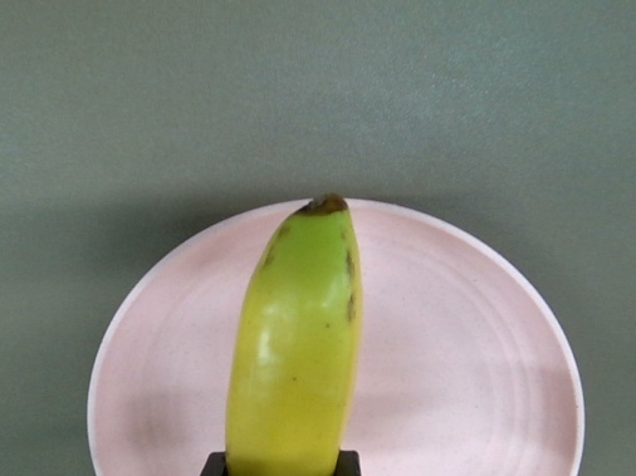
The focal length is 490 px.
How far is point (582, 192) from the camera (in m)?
0.189
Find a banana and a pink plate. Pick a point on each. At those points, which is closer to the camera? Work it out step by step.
Banana: pixel (294, 361), depth ≈ 12.5 cm
Pink plate: pixel (451, 374), depth ≈ 20.4 cm
Comparison: 12.5 < 20.4
Closer to the camera: banana
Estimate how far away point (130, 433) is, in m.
0.208
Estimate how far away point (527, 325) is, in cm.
18.6
